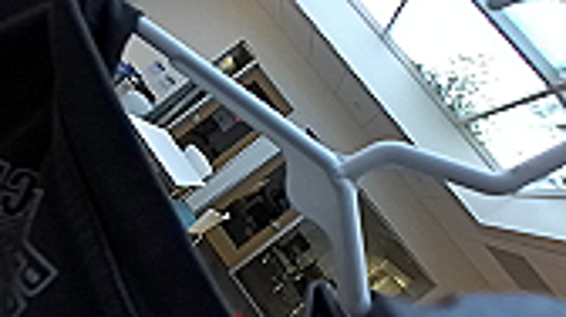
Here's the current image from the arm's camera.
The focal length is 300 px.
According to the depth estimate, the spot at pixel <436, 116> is 315 centimeters from the camera.
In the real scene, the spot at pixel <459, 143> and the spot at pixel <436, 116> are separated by 36 centimeters, point to point.
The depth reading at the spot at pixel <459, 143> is 309 centimeters.
